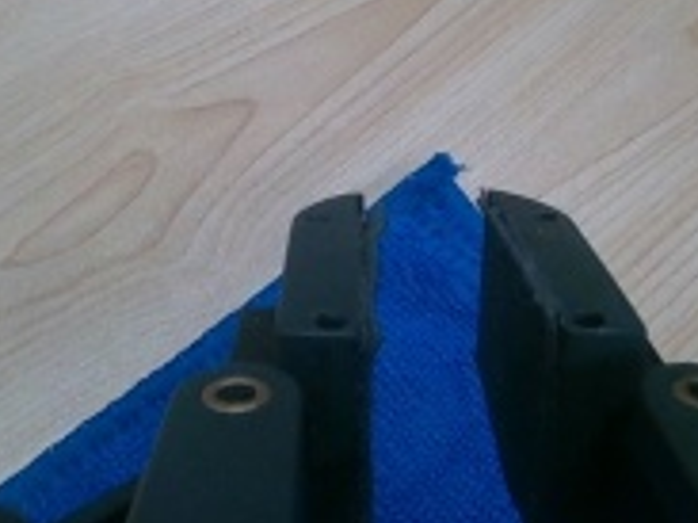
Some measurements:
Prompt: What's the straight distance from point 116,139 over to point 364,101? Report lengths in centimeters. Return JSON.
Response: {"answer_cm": 5.5}

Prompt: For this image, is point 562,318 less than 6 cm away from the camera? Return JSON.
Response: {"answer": false}

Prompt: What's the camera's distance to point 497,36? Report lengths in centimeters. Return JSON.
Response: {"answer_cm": 20.3}

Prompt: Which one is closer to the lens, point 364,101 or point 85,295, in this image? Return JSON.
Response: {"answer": "point 85,295"}

